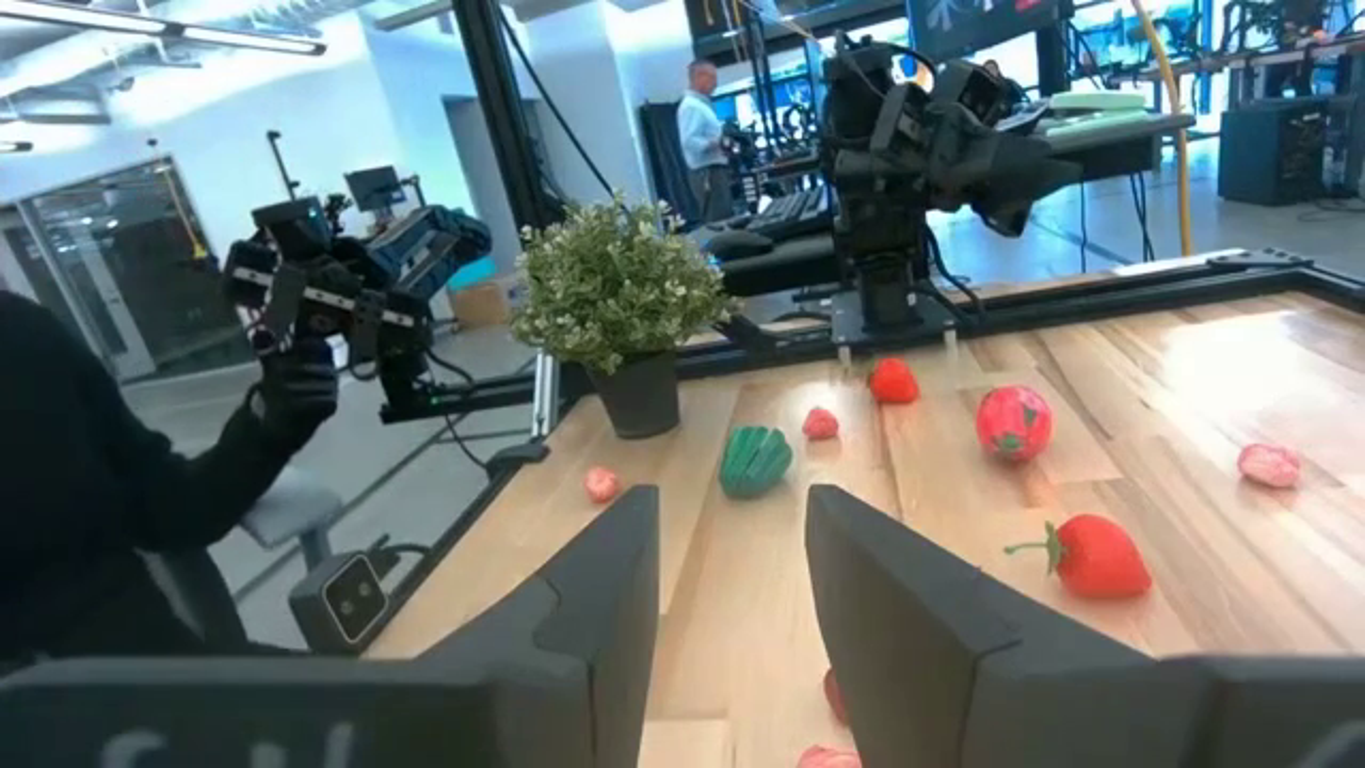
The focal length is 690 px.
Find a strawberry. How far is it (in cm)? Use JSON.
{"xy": [1097, 564], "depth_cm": 32.8}
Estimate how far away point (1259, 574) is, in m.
0.327
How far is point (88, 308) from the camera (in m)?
4.822
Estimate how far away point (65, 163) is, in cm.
469.6
